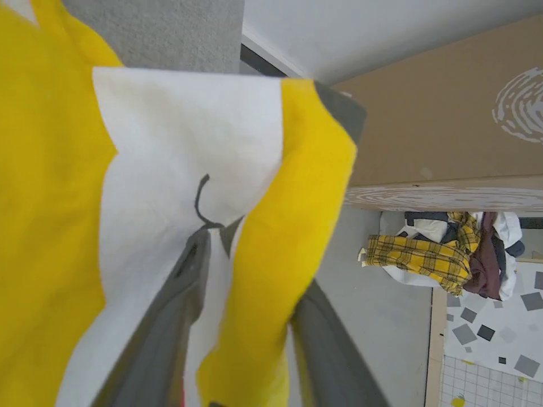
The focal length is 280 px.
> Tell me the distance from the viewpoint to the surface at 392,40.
Along the camera's viewing axis, the surface at 392,40 is 19.5 inches out.
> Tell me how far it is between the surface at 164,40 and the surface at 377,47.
The distance of the surface at 164,40 from the surface at 377,47 is about 18.6 inches.
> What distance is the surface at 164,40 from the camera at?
The distance from the camera to the surface at 164,40 comes out to 5.7 inches.
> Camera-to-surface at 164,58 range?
The camera sees the surface at 164,58 at a depth of 5.7 inches.
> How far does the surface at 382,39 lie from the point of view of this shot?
The surface at 382,39 appears at a camera distance of 19.5 inches.
